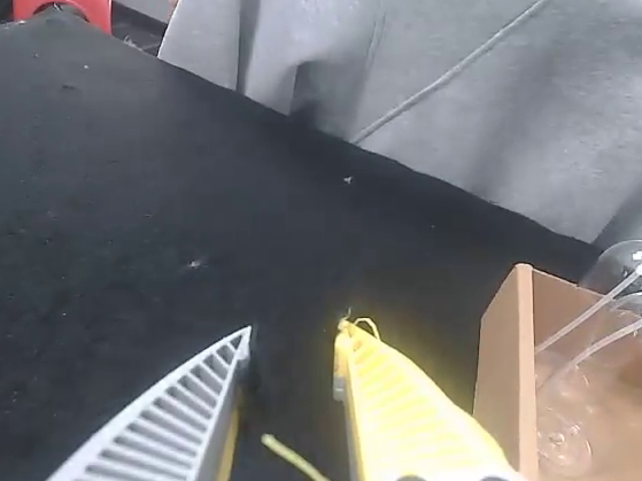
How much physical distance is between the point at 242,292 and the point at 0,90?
10.81 inches

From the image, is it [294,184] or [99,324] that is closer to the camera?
[99,324]

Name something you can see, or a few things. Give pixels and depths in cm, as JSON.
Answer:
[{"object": "grey fabric", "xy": [439, 78], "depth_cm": 42.6}]

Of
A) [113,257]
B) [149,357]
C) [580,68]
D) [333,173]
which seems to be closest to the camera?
[149,357]

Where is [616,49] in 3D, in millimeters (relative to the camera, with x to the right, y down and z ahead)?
(211, -136, 377)

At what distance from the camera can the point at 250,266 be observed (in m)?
0.330

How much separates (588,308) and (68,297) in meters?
0.271

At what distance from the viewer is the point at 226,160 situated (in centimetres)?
42.2

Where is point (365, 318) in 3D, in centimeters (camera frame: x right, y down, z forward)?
(2.8, 4.8, 32.1)

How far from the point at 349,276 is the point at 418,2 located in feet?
0.745

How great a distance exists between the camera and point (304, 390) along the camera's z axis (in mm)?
266

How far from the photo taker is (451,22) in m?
0.407

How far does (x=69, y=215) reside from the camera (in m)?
0.323

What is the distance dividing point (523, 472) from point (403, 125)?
1.088 feet

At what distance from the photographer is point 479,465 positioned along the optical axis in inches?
3.34

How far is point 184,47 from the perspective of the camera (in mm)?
506

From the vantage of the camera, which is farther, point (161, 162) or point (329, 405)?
point (161, 162)

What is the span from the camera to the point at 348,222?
1.305ft
